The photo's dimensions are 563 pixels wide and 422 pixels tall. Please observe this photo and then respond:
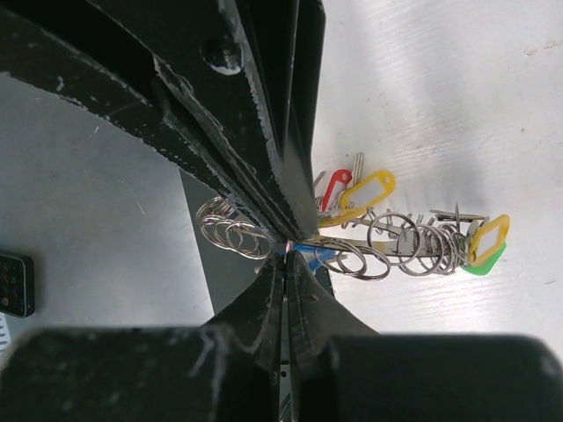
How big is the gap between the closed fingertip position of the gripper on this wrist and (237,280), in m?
0.233

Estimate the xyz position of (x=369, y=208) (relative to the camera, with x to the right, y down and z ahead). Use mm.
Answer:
(72, -2, 313)

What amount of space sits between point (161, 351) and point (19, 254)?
0.554 metres

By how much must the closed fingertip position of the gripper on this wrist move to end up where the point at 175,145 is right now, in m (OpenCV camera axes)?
(-0.029, -0.036, -0.051)

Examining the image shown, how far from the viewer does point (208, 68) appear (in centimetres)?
7.2

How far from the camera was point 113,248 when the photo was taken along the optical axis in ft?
1.410

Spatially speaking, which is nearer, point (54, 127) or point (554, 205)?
point (554, 205)

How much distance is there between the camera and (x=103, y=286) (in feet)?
1.447

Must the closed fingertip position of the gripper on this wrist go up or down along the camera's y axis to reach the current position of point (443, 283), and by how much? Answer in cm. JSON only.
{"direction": "down", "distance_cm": 3.9}

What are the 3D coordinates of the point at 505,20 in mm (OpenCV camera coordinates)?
(163, -139, 272)

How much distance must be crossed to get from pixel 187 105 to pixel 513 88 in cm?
27.3

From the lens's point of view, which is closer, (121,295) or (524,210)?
(524,210)

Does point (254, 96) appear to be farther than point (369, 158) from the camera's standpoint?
No

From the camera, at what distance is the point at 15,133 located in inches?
18.52

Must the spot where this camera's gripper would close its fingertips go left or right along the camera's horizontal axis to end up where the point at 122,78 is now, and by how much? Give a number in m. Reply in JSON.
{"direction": "left", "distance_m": 0.034}

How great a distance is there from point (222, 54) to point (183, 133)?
1.14 inches

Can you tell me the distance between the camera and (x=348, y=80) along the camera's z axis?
0.317 m

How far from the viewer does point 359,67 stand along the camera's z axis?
12.32 inches

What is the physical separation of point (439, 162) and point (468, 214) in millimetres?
46

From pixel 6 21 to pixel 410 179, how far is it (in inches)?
11.23

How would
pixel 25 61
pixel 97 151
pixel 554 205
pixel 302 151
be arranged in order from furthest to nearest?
pixel 97 151, pixel 554 205, pixel 302 151, pixel 25 61

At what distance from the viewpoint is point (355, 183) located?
1.052 feet

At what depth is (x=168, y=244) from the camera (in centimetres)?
40.1

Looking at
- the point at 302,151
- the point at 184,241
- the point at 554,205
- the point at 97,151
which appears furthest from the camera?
the point at 97,151

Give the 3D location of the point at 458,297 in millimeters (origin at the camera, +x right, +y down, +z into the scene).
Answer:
(141, 69, 298)

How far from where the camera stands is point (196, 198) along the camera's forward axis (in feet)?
1.255

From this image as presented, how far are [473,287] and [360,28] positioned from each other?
227mm
